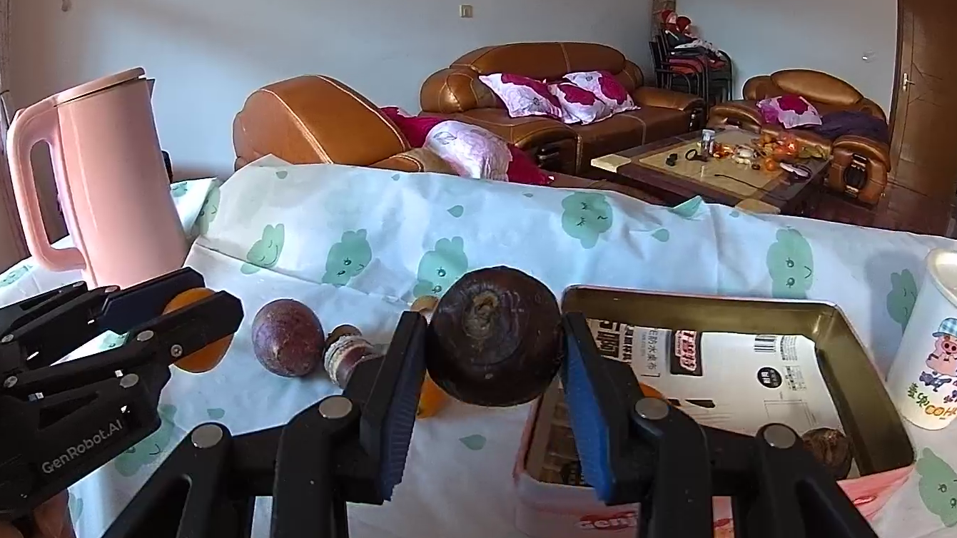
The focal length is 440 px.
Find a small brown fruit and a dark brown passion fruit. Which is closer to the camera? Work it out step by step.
Small brown fruit: pixel (340, 350), depth ≈ 24.4 cm
Dark brown passion fruit: pixel (495, 337), depth ≈ 10.5 cm
Depths: 10.5 < 24.4
Closer to the camera: dark brown passion fruit
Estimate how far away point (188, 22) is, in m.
1.718
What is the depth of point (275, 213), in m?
0.411
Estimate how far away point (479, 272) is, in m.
0.119
